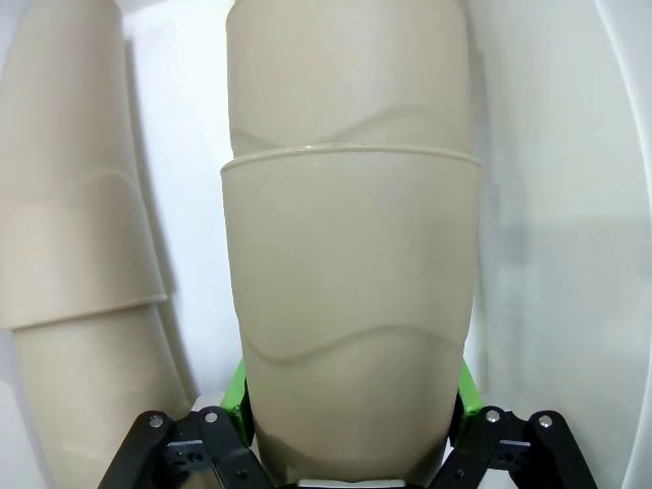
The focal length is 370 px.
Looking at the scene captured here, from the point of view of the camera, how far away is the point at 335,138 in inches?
2.58

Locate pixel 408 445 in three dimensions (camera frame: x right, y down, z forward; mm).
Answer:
(21, 48, 85)

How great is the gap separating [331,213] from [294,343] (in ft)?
0.095

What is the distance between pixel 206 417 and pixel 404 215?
76 millimetres

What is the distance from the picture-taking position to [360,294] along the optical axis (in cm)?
7.0

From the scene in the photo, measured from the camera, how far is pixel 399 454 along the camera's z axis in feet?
0.279

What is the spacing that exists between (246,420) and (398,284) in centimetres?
6.6

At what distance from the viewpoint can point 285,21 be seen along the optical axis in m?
0.063

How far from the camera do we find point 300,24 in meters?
0.062

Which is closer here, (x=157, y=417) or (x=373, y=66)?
(x=373, y=66)

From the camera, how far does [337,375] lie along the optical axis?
0.247 ft

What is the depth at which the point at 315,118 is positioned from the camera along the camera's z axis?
0.216ft

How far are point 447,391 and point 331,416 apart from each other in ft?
0.103

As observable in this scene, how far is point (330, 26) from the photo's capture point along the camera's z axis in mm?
61

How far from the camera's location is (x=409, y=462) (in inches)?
3.45

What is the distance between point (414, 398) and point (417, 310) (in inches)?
0.92

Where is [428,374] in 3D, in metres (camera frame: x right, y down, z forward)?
(0.024, 0.027, 0.079)

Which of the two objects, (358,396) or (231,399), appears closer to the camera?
(358,396)

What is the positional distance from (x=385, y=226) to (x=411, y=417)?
1.87 inches

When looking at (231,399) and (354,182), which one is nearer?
(354,182)

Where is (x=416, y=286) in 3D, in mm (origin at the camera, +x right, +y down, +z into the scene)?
(18, 6, 72)
